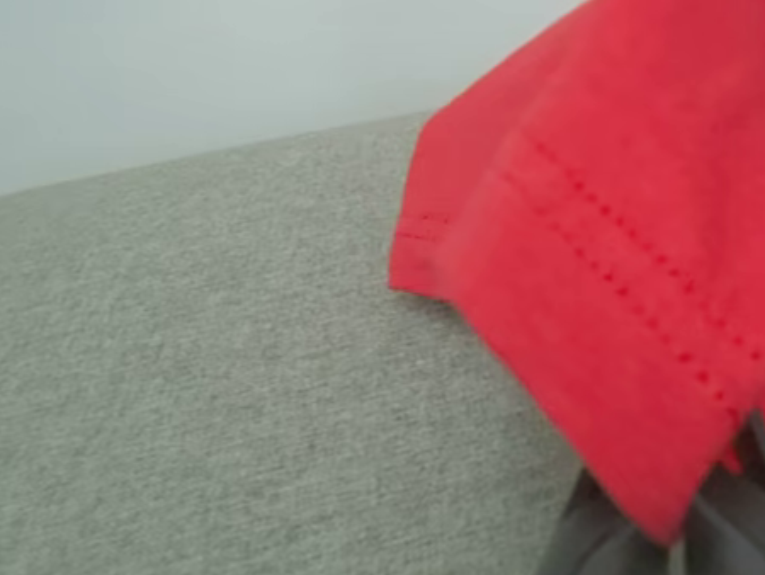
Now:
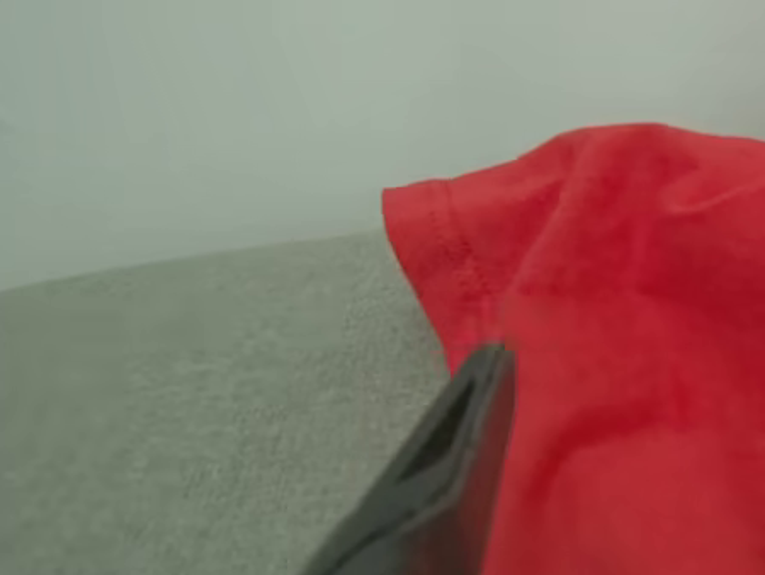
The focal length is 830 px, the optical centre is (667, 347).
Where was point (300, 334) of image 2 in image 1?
[190, 242]
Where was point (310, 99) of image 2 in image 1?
[199, 3]
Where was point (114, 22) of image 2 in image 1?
out of view
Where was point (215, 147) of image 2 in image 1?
[99, 62]
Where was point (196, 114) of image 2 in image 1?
[74, 27]
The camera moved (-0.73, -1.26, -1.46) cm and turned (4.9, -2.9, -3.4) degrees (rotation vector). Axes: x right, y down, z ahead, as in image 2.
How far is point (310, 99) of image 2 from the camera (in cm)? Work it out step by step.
Same point in image 1: (199, 3)
Lens distortion: too large to triangulate
Estimated depth ≈ 40.2 cm
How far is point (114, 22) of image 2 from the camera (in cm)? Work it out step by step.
Same point in image 1: out of view, so can't triangulate
Estimated depth ≈ 36.8 cm
